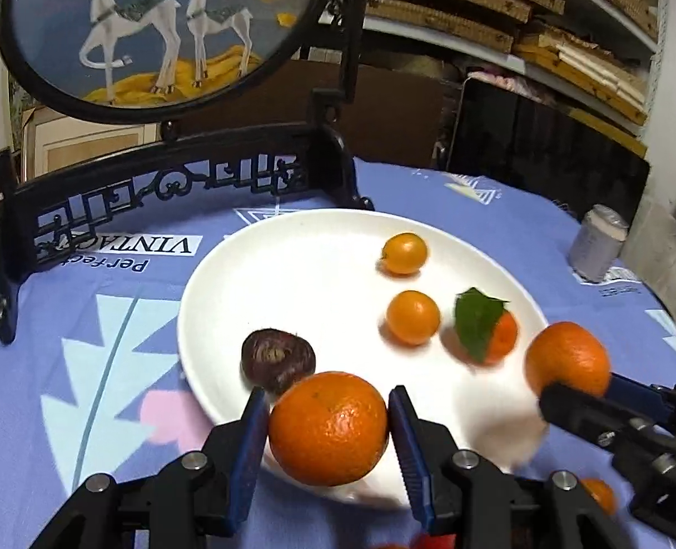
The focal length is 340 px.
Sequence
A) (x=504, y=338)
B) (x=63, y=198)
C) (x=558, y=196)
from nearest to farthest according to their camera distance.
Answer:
(x=504, y=338) < (x=63, y=198) < (x=558, y=196)

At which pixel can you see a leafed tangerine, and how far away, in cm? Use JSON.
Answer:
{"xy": [494, 338], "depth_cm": 20.2}

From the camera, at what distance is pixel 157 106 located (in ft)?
0.784

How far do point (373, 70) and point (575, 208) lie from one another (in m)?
0.875

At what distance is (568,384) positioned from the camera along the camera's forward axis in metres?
0.114

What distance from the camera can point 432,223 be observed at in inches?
15.63

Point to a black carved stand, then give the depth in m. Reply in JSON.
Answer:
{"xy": [158, 190], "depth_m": 0.285}

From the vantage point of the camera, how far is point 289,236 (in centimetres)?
28.4

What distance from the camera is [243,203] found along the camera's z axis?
0.374 m

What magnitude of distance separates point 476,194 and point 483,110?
1.924ft

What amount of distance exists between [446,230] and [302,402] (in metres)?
0.328

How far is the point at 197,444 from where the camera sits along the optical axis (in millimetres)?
155

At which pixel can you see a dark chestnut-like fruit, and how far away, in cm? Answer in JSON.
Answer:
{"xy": [276, 359], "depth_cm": 17.4}

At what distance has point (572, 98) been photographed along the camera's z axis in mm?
945

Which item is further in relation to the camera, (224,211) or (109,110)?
(224,211)

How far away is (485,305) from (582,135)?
1163 mm

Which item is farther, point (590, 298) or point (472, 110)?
point (472, 110)

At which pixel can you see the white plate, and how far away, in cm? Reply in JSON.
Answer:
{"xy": [292, 256], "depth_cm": 27.7}

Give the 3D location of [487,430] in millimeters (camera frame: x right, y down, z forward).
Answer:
(91, 91, 175)

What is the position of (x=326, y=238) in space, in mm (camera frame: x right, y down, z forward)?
(-10, -32, 299)

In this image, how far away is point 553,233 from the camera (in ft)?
1.475
